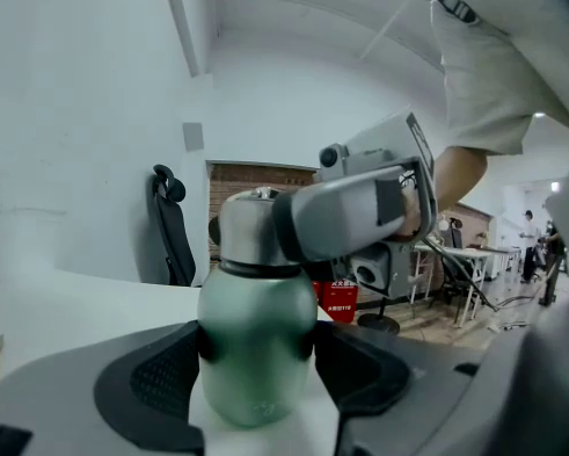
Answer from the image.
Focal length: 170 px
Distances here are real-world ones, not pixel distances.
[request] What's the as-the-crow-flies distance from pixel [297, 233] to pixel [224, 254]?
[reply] 3.6 centimeters
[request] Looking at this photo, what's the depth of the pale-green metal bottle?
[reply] 6.7 centimeters
